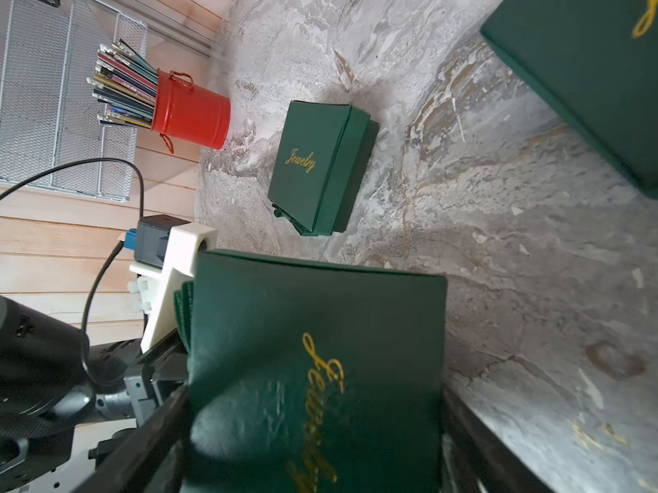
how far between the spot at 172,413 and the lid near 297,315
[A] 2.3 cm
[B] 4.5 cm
[B]
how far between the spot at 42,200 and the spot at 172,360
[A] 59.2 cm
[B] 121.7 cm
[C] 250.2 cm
[A]
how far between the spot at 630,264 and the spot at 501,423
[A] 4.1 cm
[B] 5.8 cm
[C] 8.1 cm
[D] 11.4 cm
[C]
